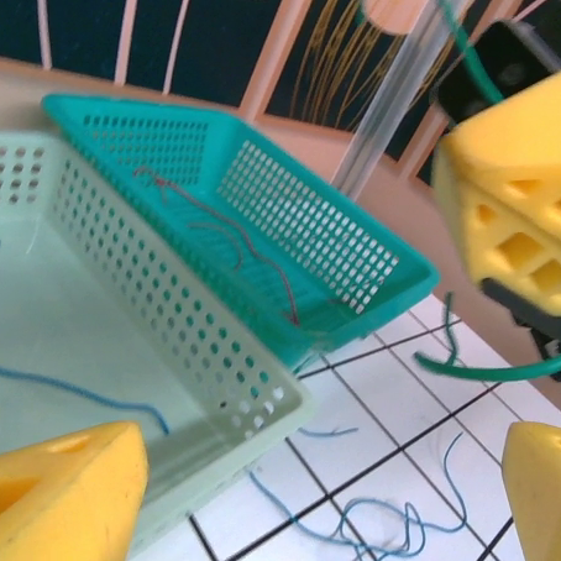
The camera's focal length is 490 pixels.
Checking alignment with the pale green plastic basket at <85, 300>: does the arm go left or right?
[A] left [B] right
[A] left
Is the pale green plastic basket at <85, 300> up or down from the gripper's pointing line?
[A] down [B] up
[A] down
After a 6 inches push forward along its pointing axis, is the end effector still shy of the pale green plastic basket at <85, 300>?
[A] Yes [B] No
[A] Yes
